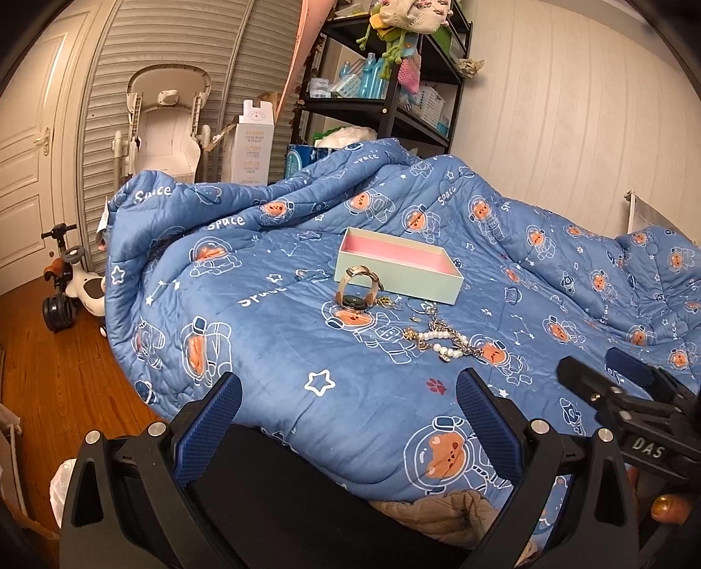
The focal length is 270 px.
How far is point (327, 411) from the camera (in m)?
0.20
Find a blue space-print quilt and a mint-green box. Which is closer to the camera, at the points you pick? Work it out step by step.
Blue space-print quilt: pixel (220, 275), depth ≈ 32.9 cm
Mint-green box: pixel (410, 267), depth ≈ 39.0 cm
Comparison: 32.9 < 39.0
Answer: blue space-print quilt
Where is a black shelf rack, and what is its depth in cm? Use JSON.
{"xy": [383, 115], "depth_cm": 80.4}
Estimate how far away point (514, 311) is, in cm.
44.2
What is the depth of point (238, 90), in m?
1.21
